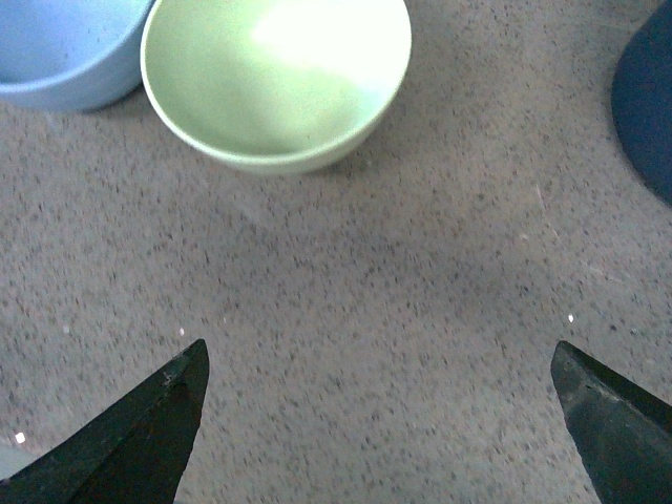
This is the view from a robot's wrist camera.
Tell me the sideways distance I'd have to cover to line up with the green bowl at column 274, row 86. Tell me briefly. 48 millimetres left, roughly.
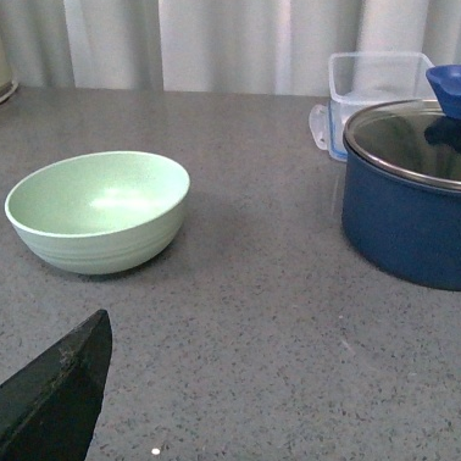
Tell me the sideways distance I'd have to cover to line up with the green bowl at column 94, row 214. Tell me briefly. 155 millimetres left, roughly.
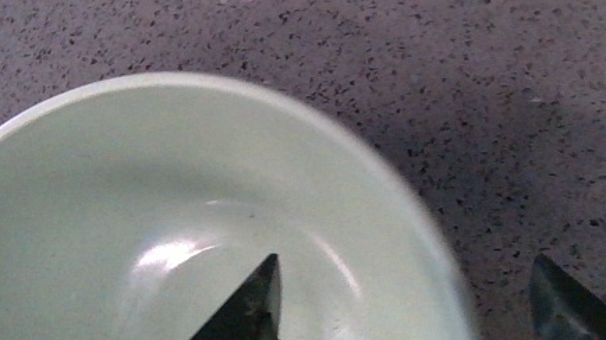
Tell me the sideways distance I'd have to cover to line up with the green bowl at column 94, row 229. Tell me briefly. 81 millimetres left, roughly.
